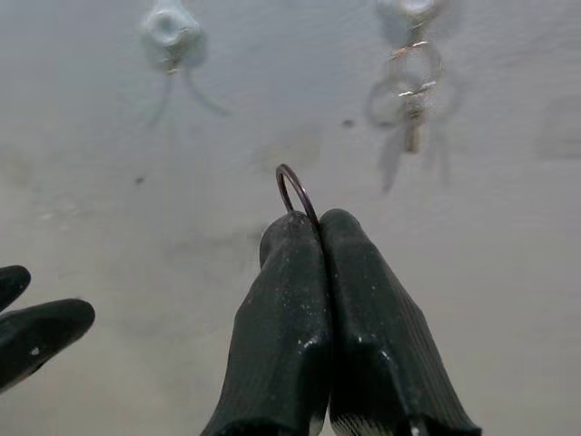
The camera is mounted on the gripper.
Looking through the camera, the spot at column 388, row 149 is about 34 cm away.
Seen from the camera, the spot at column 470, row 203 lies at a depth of 35 cm.
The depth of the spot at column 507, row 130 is 32 cm.
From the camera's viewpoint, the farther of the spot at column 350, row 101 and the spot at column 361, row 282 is the spot at column 350, row 101.
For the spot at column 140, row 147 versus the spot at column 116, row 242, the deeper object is the spot at column 116, row 242.
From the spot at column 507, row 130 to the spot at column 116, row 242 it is 44 cm.
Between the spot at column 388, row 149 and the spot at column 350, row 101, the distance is 6 cm.
